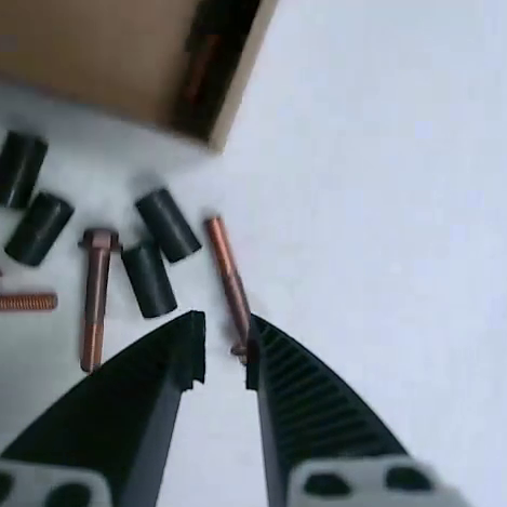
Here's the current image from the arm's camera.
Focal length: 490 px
In this image, the depth of the sleeves is roughly twenty-two centimetres.
The maximum extent of the sleeves is roughly three centimetres.
In this image, the depth of the cardboard box is roughly twenty-two centimetres.
